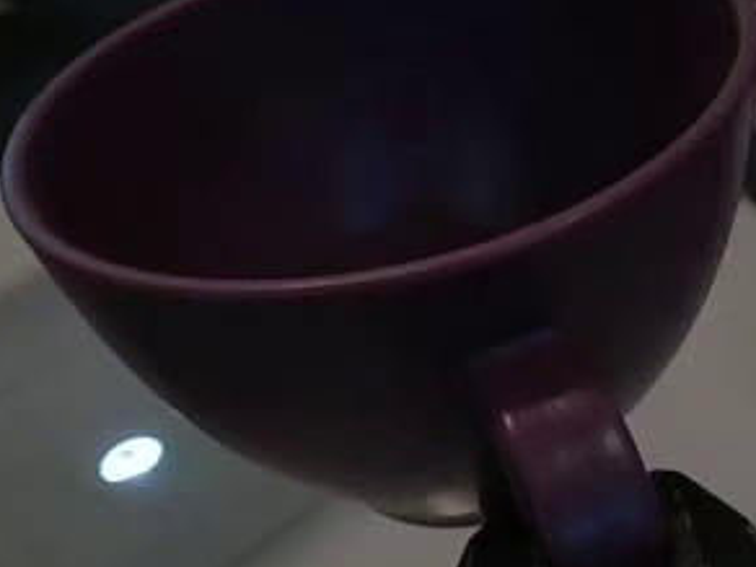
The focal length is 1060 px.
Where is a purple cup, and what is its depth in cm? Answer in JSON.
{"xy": [392, 195], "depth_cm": 17.6}
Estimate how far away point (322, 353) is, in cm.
9.8
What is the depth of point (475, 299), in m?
0.10
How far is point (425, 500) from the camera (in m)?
0.12
